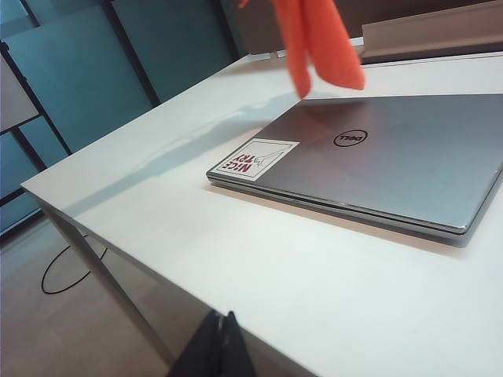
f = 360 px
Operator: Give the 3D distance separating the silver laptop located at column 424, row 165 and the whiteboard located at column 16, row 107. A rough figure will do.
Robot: 1640 mm
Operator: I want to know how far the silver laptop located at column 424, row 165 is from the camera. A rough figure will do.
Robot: 340 mm
